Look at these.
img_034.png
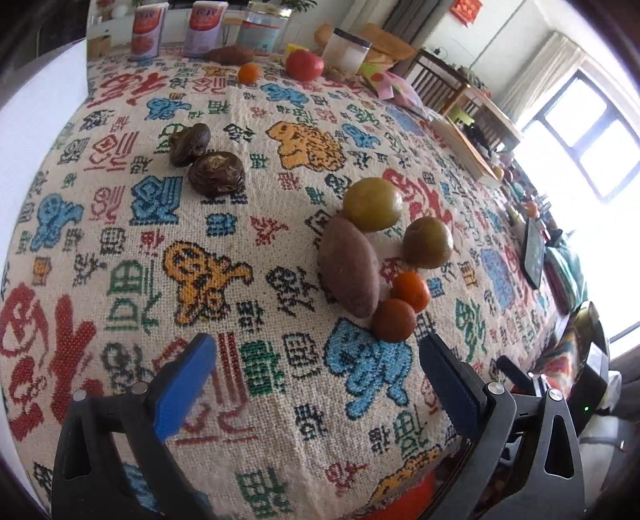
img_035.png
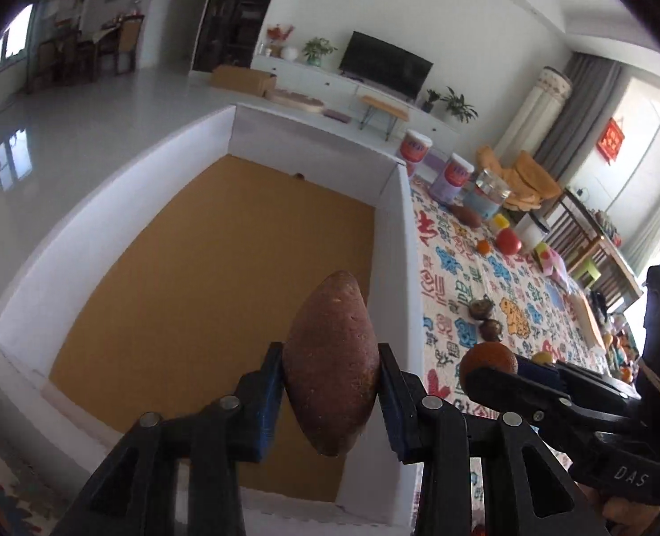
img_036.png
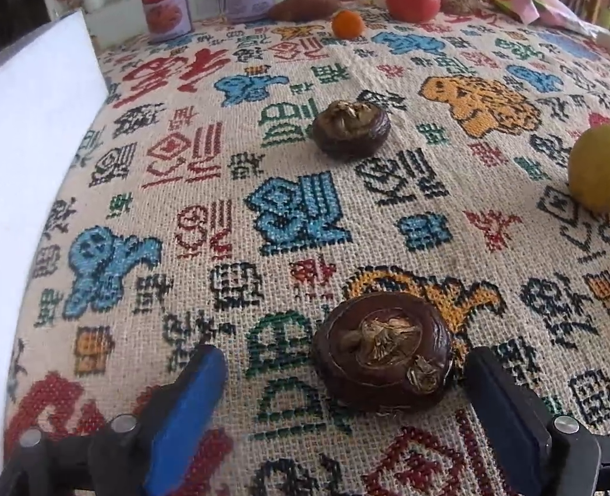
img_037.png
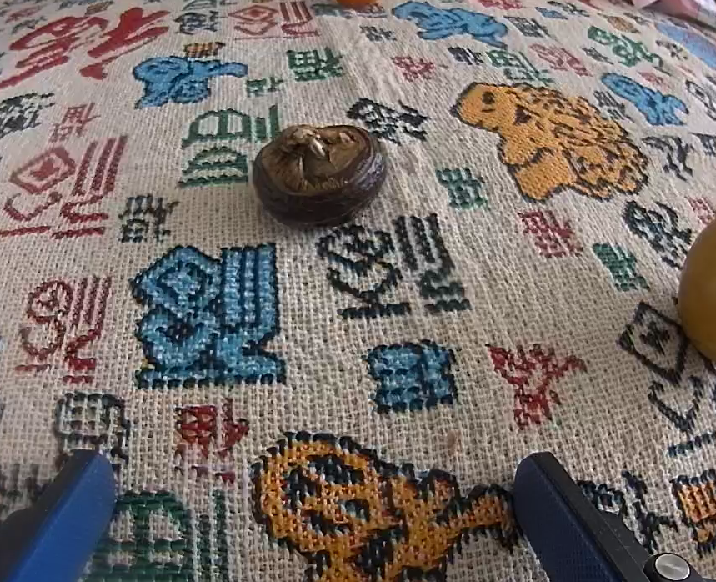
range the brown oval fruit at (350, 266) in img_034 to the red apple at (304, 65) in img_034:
14.8 in
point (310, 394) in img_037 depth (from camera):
4.9 in
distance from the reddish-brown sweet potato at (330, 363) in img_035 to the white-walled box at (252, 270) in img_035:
9.0 in
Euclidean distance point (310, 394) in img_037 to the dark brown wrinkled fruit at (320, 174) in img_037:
2.5 in
